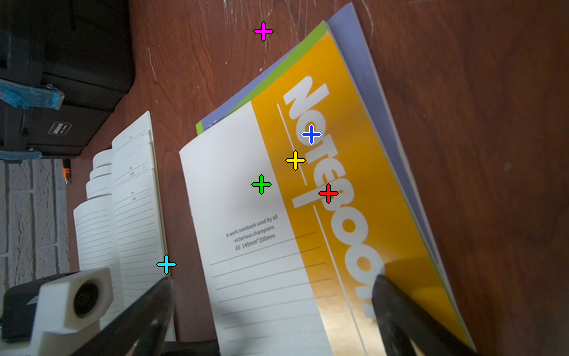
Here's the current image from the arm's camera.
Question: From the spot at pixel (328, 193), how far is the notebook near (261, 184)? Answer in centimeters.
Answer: 4.9 cm.

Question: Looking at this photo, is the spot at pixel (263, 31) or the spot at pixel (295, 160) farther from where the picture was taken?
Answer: The spot at pixel (263, 31).

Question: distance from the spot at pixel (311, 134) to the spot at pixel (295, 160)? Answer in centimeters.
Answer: 1.8 cm.

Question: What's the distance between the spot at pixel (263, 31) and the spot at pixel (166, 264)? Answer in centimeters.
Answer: 24.7 cm.

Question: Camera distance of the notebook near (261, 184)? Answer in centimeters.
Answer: 14.1 cm.

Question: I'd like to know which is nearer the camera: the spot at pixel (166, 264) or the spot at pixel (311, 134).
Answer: The spot at pixel (311, 134).

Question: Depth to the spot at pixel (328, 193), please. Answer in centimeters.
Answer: 11.4 cm.

